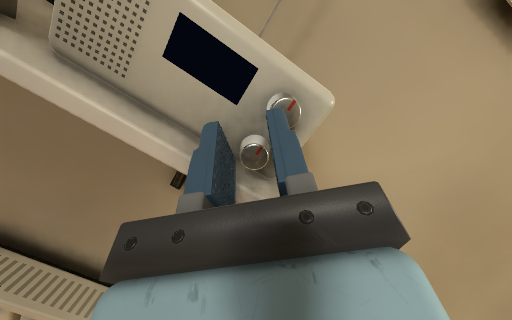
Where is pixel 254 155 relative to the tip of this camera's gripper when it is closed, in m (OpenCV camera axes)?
(0.004, 0.012, 0.012)

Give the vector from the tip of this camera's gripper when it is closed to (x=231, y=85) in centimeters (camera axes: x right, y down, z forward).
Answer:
(-1.3, -3.9, 1.1)

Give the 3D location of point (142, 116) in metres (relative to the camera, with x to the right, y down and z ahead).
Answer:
(-0.083, -0.032, 0.143)

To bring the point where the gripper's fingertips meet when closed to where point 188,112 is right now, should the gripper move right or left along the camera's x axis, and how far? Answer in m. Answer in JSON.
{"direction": "left", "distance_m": 0.047}

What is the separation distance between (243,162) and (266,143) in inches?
0.92

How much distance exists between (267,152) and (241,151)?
0.02 meters

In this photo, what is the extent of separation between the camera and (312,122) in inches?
5.96

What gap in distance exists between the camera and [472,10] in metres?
0.22

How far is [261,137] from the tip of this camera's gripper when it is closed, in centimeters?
2.4

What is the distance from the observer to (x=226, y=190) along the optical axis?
0.11 meters

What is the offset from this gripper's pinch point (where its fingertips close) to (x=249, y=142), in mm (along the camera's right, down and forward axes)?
(0, 2, 12)

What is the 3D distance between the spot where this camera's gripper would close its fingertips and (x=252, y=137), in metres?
0.02

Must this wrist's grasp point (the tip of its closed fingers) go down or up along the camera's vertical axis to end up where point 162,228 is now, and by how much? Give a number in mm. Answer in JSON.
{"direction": "down", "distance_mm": 39}

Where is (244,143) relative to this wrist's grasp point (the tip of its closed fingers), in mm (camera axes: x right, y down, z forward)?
(-4, 2, 15)

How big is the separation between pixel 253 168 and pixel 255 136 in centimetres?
2.5

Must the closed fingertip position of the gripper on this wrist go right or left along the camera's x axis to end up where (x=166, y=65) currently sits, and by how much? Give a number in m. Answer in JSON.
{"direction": "left", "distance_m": 0.058}

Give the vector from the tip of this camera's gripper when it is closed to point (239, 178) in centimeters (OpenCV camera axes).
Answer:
(-0.8, 2.9, 2.2)

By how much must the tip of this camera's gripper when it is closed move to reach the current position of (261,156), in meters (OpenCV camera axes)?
(0.009, 0.012, 0.012)

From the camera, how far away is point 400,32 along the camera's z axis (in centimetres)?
22.8

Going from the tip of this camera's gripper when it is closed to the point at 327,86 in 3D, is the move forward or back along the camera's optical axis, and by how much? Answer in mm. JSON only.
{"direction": "forward", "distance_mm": 124}
